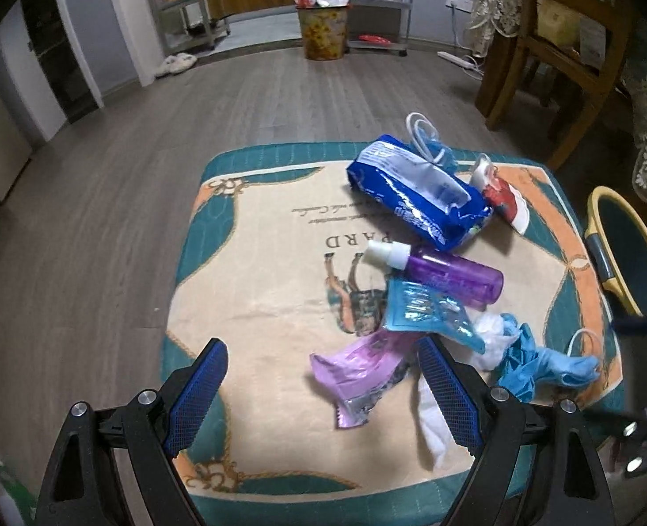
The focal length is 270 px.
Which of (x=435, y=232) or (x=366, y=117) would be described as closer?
(x=435, y=232)

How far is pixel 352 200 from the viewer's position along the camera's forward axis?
0.277 m

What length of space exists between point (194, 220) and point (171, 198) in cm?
44.4

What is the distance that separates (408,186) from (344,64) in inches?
44.62

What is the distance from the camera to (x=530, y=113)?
845 millimetres

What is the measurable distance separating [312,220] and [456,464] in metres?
0.259

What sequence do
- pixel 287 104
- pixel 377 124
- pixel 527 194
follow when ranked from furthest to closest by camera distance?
pixel 287 104 > pixel 377 124 > pixel 527 194

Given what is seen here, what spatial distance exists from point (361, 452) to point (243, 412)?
0.311 ft

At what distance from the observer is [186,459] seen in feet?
0.511

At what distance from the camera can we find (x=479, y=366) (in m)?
0.157

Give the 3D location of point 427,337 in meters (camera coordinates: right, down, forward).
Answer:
(0.044, 0.031, 0.106)

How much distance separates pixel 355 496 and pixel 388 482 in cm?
2.6

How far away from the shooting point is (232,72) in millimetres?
1035

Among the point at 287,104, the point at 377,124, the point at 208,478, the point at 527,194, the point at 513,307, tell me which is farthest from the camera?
the point at 287,104

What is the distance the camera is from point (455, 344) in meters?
0.167

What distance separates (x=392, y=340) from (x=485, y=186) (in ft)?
0.567

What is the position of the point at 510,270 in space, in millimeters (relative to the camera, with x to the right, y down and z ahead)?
(193, 7, 233)

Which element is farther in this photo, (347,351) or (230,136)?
(230,136)

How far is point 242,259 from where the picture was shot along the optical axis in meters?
0.246

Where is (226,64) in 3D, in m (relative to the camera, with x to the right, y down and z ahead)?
(-0.525, -1.080, 1.119)

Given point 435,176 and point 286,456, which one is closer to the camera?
point 286,456

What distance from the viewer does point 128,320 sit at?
1.499 ft

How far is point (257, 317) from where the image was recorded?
0.717ft
